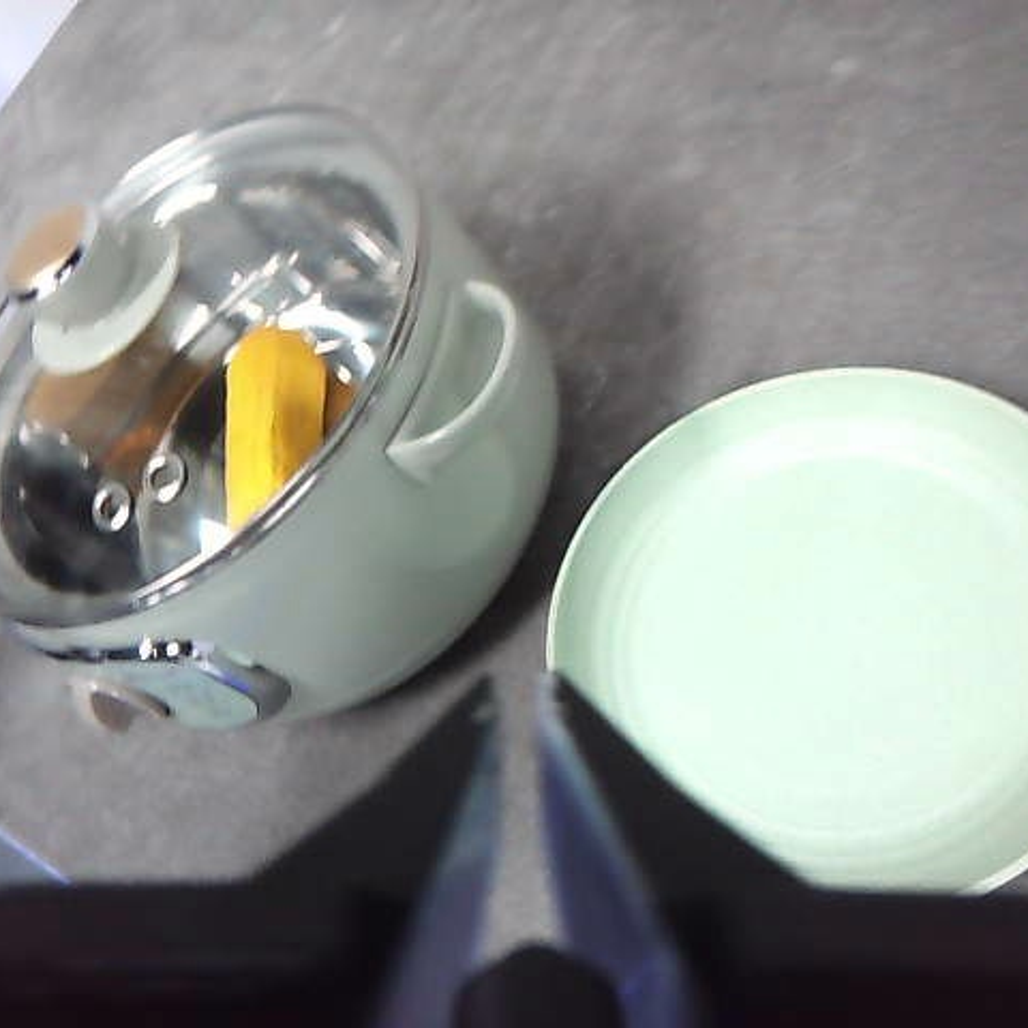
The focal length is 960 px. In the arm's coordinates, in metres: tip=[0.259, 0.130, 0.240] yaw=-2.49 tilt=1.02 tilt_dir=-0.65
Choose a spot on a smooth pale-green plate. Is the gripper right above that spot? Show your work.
Smooth pale-green plate: at (855, 598)
Going straight down, the gripper lands at: (799, 967)
Error right in the image ~ 0.040 m
Error up in the image ~ 0.119 m
Image right, in the arm's axes = (cos(yaw), sin(yaw)) = (cos(-2.49), sin(-2.49)) = (-0.795, -0.606)
Image up, in the arm's axes = (-sin(yaw), cos(yaw)) = (0.606, -0.795)
Move = error right * image right + error up * image up = 0.040 * (-0.795, -0.606) + 0.119 * (0.606, -0.795) = (0.040, -0.119) m
Target = tip + move = (0.259, 0.130) + (0.040, -0.119) = (0.299, 0.011) m
Length of the move = sqrt(0.040**2 + (-0.119)**2) = 0.126 m
Lined up (within 0.02 m)? 0.126 >= 0.02, so no
